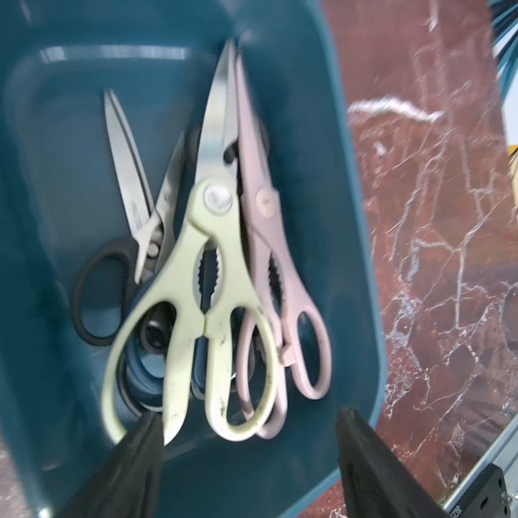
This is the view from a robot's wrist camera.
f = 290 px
Forward distance along the gripper's axis, fingertips to the scissors at column 216, row 202? 0.083 m
From the gripper's perspective, how far above or below its aim is the scissors at column 216, row 202? up by 0.044 m
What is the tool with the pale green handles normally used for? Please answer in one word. Cutting
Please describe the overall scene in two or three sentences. A blue plastic bin holds several pairs of scissors, including ones with pale green, pink and black handles. The bin rests on a reddish-brown surface with white, marble-like veins. Two dark gripper fingers are visible at the lower edge of the image.
What left-right shift would put the TCP in line with the scissors at column 216, row 202? left by 0.017 m
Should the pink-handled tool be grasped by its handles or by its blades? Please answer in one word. Handles
